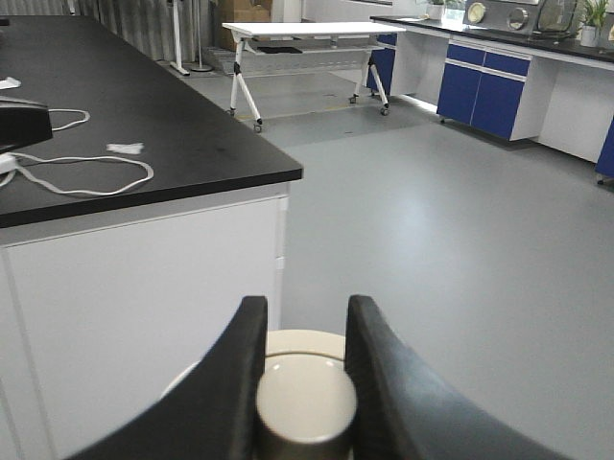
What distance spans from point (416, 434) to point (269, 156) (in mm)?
1014

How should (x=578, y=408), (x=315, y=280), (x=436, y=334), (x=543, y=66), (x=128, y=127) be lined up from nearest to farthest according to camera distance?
(x=128, y=127)
(x=578, y=408)
(x=436, y=334)
(x=315, y=280)
(x=543, y=66)

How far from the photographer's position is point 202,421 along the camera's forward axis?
70 mm

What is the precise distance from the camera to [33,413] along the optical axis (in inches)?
37.55

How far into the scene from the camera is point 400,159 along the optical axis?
344.6 centimetres

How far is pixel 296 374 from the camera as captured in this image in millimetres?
94

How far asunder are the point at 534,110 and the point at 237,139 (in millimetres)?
3167

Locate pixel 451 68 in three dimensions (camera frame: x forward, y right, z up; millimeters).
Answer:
(3982, 1199, 1215)

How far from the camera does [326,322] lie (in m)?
1.785

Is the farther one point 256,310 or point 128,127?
point 128,127

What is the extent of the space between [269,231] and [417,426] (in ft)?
3.243

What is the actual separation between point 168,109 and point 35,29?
171.7 cm

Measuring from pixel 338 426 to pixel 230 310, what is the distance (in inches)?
40.11

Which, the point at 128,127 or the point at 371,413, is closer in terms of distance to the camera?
the point at 371,413

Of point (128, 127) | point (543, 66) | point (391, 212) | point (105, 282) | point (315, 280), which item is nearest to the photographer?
point (105, 282)

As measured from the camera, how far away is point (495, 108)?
369.8 centimetres

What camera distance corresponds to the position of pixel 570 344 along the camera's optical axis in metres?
1.761

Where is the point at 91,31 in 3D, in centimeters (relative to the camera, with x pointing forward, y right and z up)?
(262.3, -118.1, 100.4)

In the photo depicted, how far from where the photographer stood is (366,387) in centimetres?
8.7

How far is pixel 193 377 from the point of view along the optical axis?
81 millimetres

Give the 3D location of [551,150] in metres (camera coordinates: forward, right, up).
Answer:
(3.832, 1.949, 0.506)

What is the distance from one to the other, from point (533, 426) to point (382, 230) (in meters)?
1.203

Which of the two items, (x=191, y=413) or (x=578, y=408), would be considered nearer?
(x=191, y=413)
